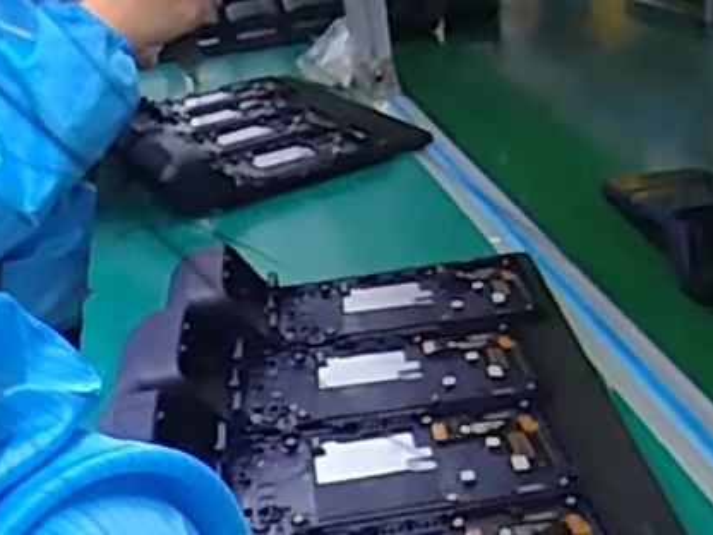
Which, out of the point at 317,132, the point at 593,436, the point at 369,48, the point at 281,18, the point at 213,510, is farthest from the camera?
the point at 281,18

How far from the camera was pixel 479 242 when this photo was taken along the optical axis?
0.770 meters

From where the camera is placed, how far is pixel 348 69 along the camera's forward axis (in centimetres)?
118.6

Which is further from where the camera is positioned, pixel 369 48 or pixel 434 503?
pixel 369 48

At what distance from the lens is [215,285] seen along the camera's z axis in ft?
1.929

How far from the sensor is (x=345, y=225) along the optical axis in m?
0.839

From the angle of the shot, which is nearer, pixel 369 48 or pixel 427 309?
pixel 427 309

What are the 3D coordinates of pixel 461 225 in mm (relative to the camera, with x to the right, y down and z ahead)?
(82, -33, 792)

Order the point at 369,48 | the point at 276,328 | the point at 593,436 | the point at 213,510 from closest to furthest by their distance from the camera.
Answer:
1. the point at 213,510
2. the point at 593,436
3. the point at 276,328
4. the point at 369,48

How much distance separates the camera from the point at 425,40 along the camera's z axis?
1.498m

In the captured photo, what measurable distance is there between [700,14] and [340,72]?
0.449 meters

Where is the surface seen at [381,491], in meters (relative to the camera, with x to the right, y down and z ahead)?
(0.012, 0.104, 0.474)

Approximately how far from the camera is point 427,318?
2.022 feet

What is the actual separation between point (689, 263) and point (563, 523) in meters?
0.266

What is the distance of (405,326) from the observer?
61.2 cm

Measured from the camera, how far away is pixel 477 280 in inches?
25.69

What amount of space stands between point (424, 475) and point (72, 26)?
1.656 feet

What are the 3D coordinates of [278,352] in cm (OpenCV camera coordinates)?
(-4.6, 5.0, 59.8)

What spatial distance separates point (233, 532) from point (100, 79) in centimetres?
55.4

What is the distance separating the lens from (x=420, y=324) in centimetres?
61.2

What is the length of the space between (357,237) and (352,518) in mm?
397

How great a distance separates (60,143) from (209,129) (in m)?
0.250

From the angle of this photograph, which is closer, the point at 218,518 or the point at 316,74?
the point at 218,518
